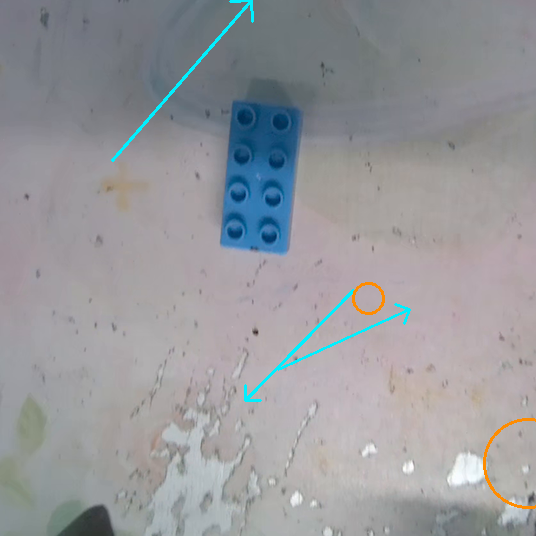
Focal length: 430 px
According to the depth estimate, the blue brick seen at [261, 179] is 202 mm from the camera.
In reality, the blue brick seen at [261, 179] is 32 mm wide.
